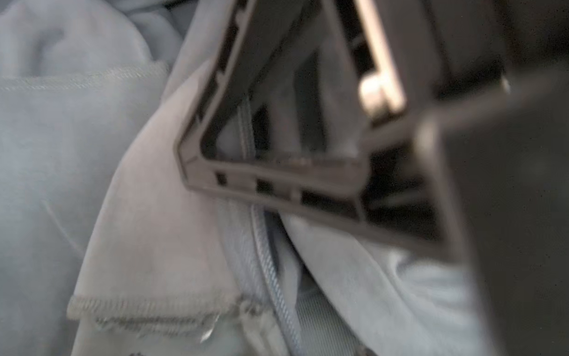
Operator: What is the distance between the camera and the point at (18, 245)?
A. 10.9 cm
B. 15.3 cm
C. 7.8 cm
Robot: B
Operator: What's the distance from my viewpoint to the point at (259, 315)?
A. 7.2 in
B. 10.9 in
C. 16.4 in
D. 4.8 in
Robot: D
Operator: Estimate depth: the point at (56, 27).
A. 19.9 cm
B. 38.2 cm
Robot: A
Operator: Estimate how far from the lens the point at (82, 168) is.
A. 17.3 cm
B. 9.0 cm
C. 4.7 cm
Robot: A
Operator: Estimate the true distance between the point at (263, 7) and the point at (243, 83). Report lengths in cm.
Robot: 2.3 cm
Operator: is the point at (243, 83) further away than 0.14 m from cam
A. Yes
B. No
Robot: B
